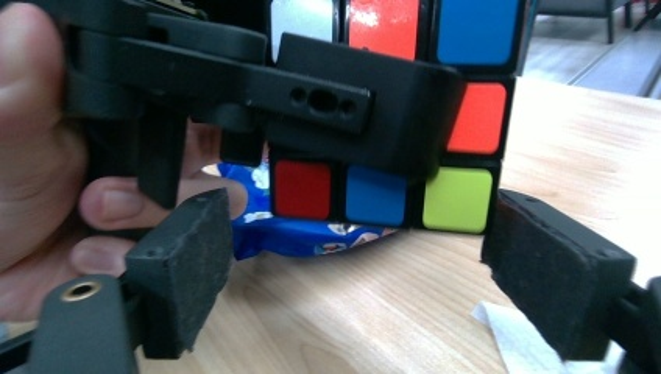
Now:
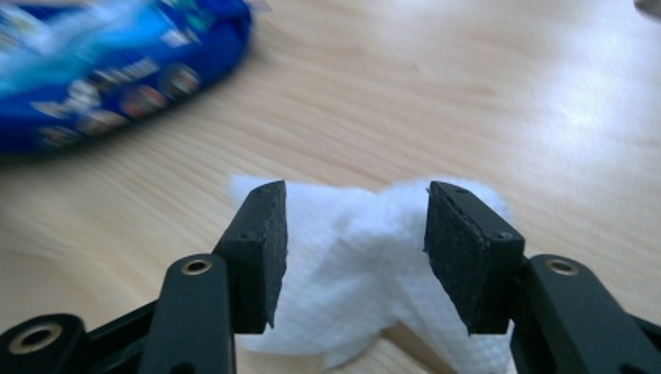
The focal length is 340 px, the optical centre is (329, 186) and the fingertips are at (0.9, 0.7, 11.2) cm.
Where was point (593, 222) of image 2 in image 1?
out of view
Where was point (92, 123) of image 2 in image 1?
[360, 241]
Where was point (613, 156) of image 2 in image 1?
out of view
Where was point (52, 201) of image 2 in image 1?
[324, 302]
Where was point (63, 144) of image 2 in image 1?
[328, 252]
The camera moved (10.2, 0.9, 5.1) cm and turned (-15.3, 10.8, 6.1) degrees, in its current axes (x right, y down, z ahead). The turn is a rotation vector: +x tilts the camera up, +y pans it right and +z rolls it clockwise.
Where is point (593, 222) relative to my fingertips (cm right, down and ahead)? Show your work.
In image 1: out of view, so can't triangulate
Estimated depth ≈ 14.9 cm
Right of the camera = (x - centre x) * depth / focal length = (593 - 329) * 14.9 / 340 = 11.6 cm
Down from the camera = (y - centre y) * depth / focal length = (222 - 186) * 14.9 / 340 = 1.6 cm
Offset = (right, down, depth) - fingertips = (11.6, 1.6, 14.9) - (0.9, 0.7, 11.2) = (10.7, 0.9, 3.7) cm
Between the fingers? no
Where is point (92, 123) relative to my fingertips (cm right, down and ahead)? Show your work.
In image 1: (360, 241)
Lens distortion: small
With the camera's turn undone = (360, 241) rotated by (15.3, -10.8, -6.1) degrees = (296, 149)
Shift in x = 296 - 92 = 204 px
Pixels from centre = 296 - 329 = -33 px
Depth = (focal length * move right - pixels from centre * move ahead) / shift = (340 * 10.2 - (-33) * 5.1) / 204 = (3468 - (-168.3)) / 204 = 3636.3 / 204 = 17.8 cm
Right of the camera = (x - centre x) * depth / focal length = (92 - 329) * 17.8 / 340 = -12.4 cm
Down from the camera = (y - centre y) * depth / focal length = (123 - 186) * 17.8 / 340 = -3.3 cm
Offset = (right, down, depth) - fingertips = (-12.4, -3.3, 17.8) - (0.9, 0.7, 11.2) = (-13.3, -4.0, 6.6) cm
Between the fingers? no
